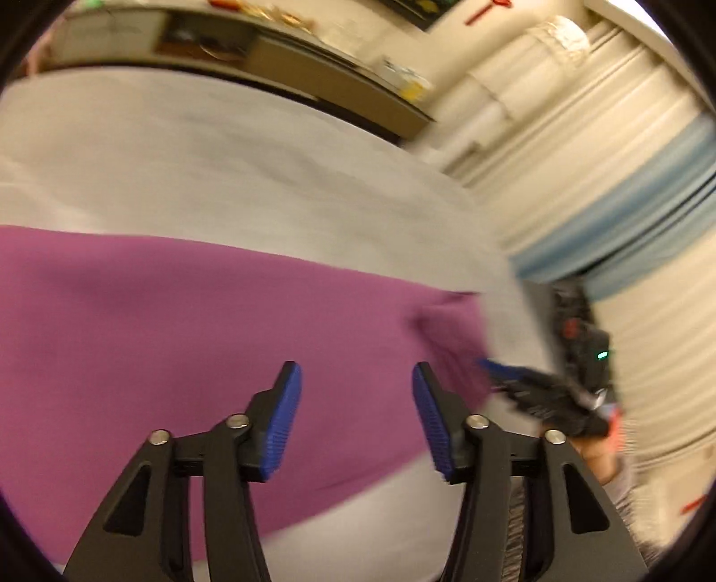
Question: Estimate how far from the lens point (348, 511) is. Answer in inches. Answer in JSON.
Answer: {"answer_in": 6.1}

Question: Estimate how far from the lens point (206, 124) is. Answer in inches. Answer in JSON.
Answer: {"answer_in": 9.5}

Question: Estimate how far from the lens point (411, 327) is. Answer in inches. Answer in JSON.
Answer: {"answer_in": 10.8}

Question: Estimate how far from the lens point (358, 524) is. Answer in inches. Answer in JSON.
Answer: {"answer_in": 6.0}

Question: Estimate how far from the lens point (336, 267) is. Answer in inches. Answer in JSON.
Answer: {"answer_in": 10.0}

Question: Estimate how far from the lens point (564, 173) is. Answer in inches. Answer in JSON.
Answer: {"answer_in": 48.8}

